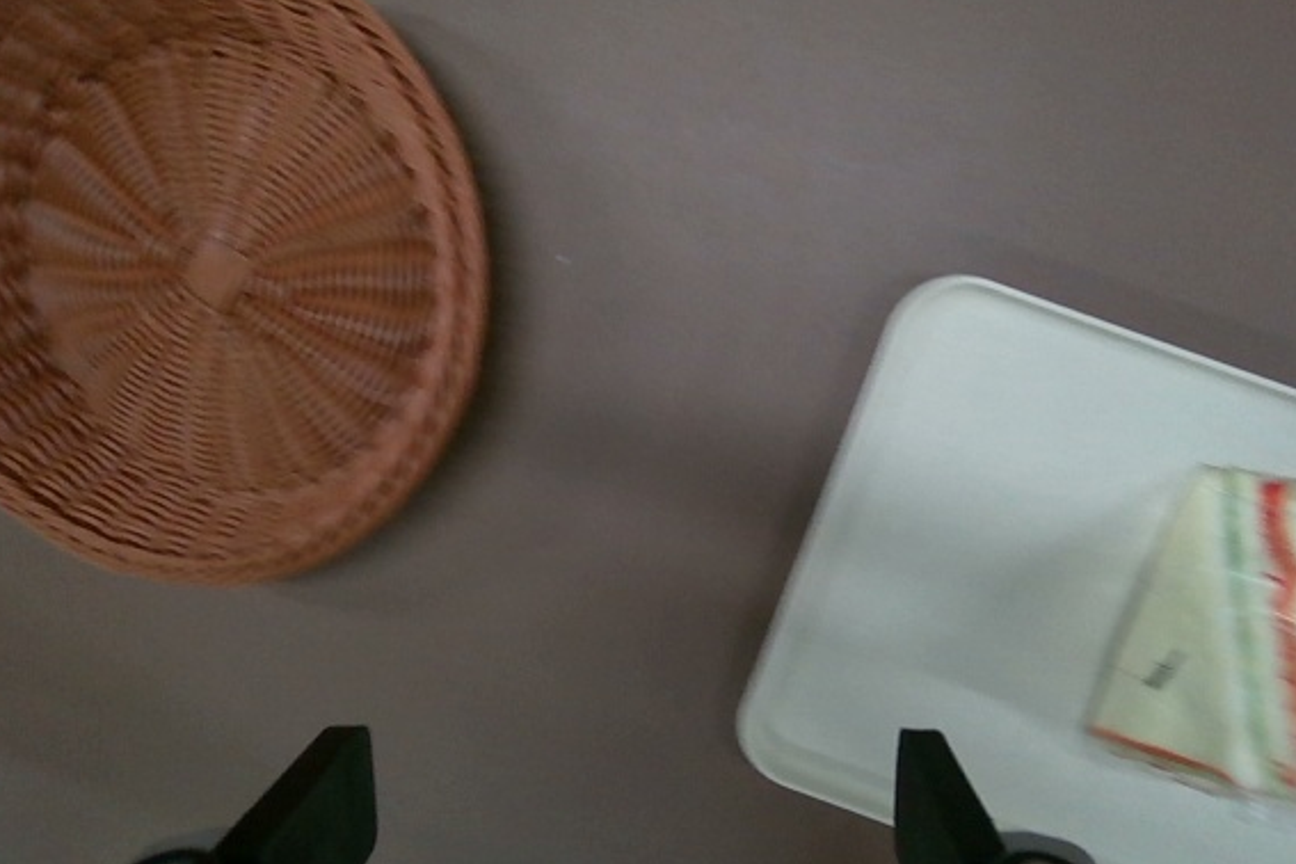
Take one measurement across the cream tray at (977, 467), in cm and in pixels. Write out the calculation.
True size ≈ 24.3 cm
Opposite edges: (1086, 848), (1248, 375)
Apparent size = √((1248 − 1086)² + (848 − 375)²) = 500 px
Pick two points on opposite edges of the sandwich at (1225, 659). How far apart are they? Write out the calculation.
True size ≈ 15.4 cm
Opposite edges: (1197, 786), (1266, 476)
Apparent size = √((1266 − 1197)² + (786 − 476)²) = 318 px
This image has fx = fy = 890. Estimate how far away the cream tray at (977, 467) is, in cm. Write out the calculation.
Depth = focal length × true size ÷ apparent size = 890 × 24.3 ÷ 500 = 43.3 cm
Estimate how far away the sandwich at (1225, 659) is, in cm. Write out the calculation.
Depth = focal length × true size ÷ apparent size = 890 × 15.4 ÷ 318 = 43.1 cm
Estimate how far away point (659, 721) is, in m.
0.459
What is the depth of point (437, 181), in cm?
37.0
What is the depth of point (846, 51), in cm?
39.0
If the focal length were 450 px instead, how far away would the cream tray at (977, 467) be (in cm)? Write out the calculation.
Depth = focal length × true size ÷ apparent size = 450 × 24.3 ÷ 500 = 21.9 cm
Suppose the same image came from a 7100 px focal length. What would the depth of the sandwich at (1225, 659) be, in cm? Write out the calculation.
Depth = focal length × true size ÷ apparent size = 7100 × 15.4 ÷ 318 = 343.8 cm
